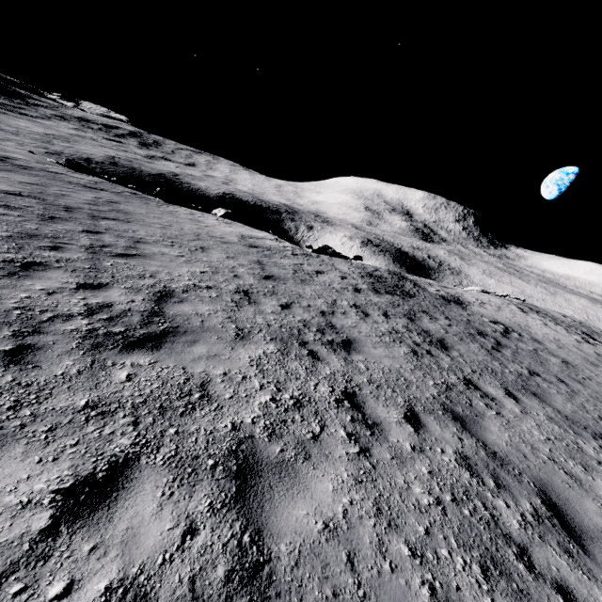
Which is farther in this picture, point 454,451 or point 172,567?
point 454,451

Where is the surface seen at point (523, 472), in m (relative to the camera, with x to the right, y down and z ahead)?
(3.24, 2.50, 4.38)

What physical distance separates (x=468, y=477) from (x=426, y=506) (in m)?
1.10

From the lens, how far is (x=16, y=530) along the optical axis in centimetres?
182

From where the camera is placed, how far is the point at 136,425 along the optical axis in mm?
2846

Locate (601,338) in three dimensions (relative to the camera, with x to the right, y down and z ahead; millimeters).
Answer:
(22465, 2777, 22500)

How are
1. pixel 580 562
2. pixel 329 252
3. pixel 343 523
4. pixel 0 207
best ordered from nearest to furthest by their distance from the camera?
1. pixel 343 523
2. pixel 580 562
3. pixel 0 207
4. pixel 329 252

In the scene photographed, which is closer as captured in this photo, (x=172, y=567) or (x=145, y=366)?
(x=172, y=567)

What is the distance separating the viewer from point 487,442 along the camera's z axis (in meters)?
4.84

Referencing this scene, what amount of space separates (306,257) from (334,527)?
1384 cm

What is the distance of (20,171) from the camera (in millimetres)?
12672

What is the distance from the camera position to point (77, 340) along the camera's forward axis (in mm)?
3750

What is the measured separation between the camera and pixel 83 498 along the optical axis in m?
2.11

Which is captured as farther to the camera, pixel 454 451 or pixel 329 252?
pixel 329 252

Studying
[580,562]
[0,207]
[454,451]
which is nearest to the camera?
[580,562]

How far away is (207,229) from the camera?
14.2 m

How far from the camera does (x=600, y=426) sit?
7188 millimetres

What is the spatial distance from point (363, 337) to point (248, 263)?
5.15 metres

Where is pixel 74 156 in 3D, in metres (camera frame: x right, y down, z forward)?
(-56.70, -36.19, 75.44)

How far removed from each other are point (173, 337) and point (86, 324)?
44.8 inches

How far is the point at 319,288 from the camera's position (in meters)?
10.9

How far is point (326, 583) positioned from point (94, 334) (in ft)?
12.5

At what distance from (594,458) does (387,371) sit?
13.2 ft
